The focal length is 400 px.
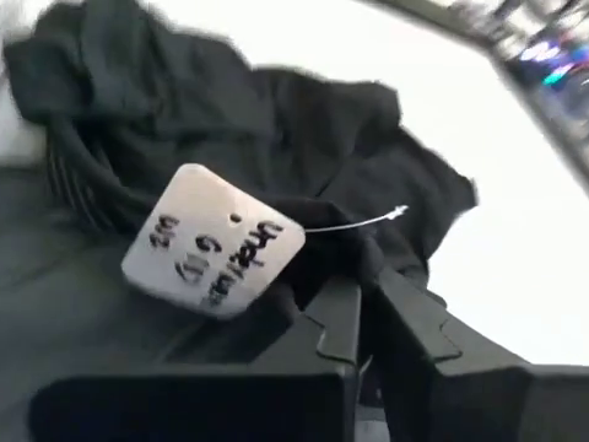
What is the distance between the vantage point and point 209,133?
0.175 metres

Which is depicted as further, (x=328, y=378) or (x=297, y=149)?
(x=297, y=149)

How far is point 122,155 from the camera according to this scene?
0.162m

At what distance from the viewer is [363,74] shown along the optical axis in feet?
1.079

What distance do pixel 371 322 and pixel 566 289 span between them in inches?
9.27

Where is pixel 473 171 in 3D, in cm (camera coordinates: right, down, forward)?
(14.1, -3.9, 30.5)

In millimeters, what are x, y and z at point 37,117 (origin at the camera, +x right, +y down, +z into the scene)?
(-97, -39, 156)

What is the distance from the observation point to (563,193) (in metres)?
0.349

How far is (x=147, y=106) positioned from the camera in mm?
168

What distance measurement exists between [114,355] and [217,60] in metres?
0.142

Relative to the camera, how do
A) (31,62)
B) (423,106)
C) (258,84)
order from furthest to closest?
(423,106)
(258,84)
(31,62)

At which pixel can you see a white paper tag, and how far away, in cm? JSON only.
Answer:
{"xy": [214, 257], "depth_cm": 12.2}

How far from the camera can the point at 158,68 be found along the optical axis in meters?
0.182

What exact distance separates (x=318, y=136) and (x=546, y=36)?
3.337m

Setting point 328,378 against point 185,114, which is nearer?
point 328,378

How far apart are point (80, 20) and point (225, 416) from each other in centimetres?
18.7

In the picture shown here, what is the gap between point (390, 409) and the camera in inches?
3.18

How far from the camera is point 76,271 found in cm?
13.9
